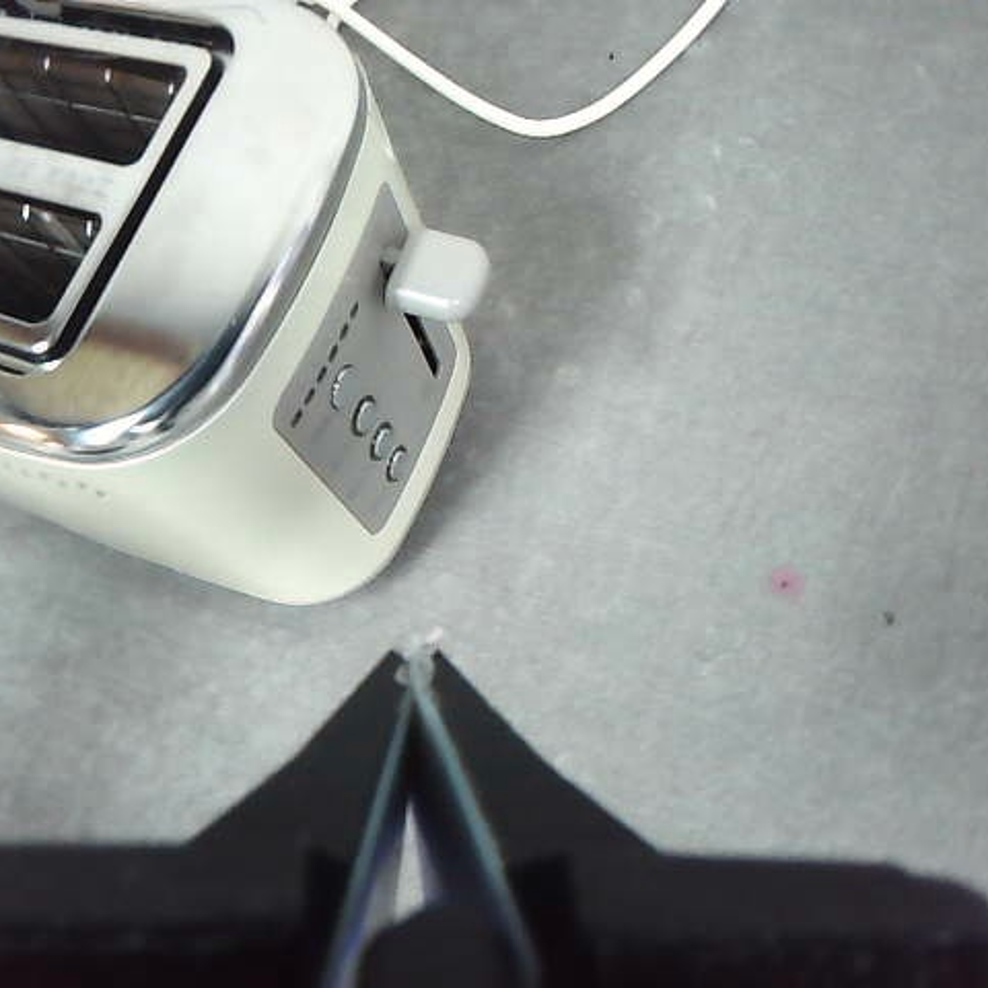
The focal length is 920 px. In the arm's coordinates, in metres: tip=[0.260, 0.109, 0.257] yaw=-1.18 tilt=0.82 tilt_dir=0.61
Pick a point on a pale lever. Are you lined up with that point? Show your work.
Pale lever: at (435, 274)
Spot straight below the gripper: (572, 845)
Error right in the picture: about -0.023 m
Error up in the picture: about 0.154 m
Picture right, in the arm's axes = (cos(yaw), sin(yaw)) = (cos(-1.18), sin(-1.18)) = (0.381, -0.925)
Picture up, in the arm's axes = (-sin(yaw), cos(yaw)) = (0.925, 0.381)
Move = error right * picture right + error up * picture up = -0.023 * (0.381, -0.925) + 0.154 * (0.925, 0.381) = (0.134, 0.080) m
Goal = tip + move = (0.260, 0.109) + (0.134, 0.080) = (0.394, 0.189) m
Distance to move = sqrt(0.134^2 + 0.080^2) = 0.156 m
Lined up (within 0.02 m)? 0.156 >= 0.02, so no
